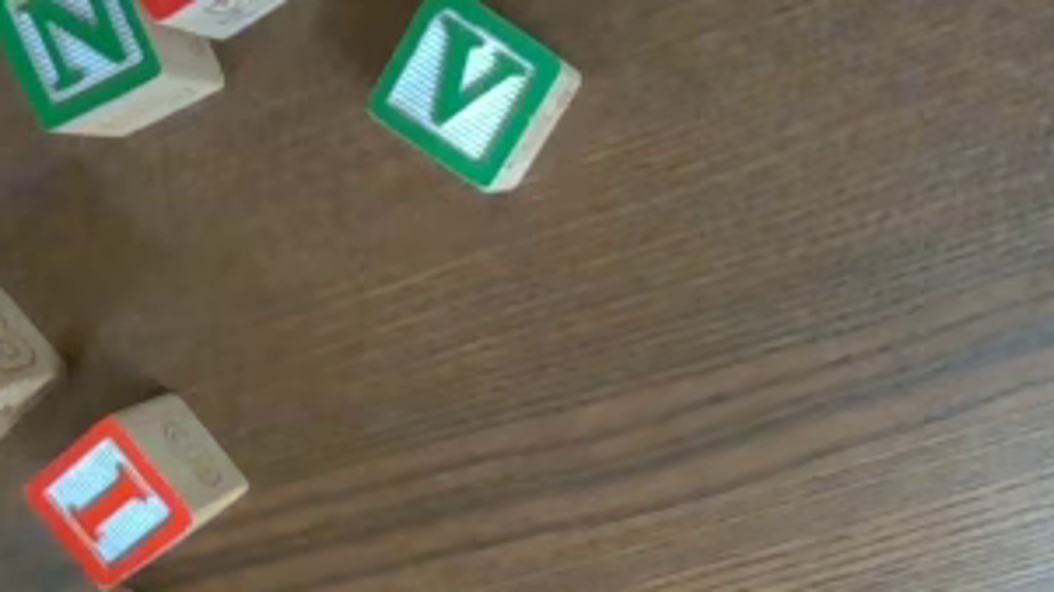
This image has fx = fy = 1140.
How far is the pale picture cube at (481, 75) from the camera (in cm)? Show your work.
Real span ≈ 3.0 cm
Edges: (431, 155), (514, 25)
Apparent span = sqrt((514 - 431)^2 + (155 - 25)^2) = 154 px
Depth = focal length * real span / apparent span = 1140 * 3.0 / 154 = 22.2 cm
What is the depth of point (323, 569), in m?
0.28
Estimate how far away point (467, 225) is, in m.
0.26
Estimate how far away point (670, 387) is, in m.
0.26
